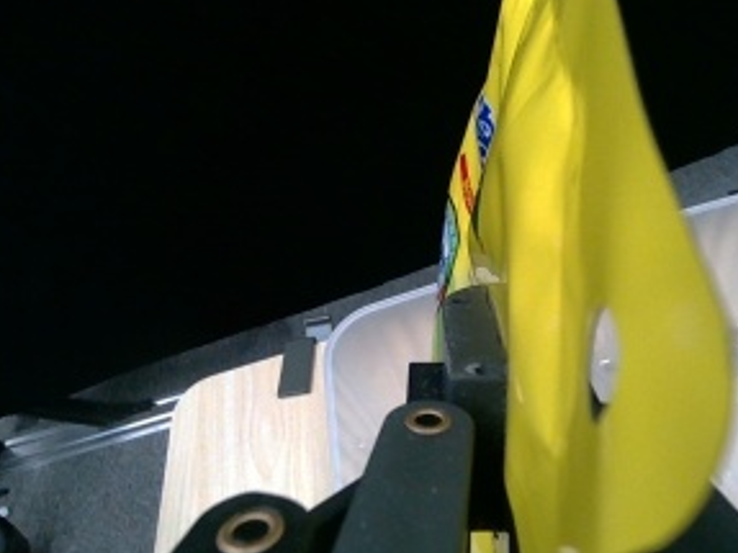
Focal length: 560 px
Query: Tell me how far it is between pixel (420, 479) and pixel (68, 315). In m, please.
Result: approximately 1.054 m
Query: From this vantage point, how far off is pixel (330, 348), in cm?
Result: approximately 25.7 cm
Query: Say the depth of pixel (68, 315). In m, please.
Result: approximately 0.988 m
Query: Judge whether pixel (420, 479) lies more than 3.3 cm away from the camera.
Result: yes
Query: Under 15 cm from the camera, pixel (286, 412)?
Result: no
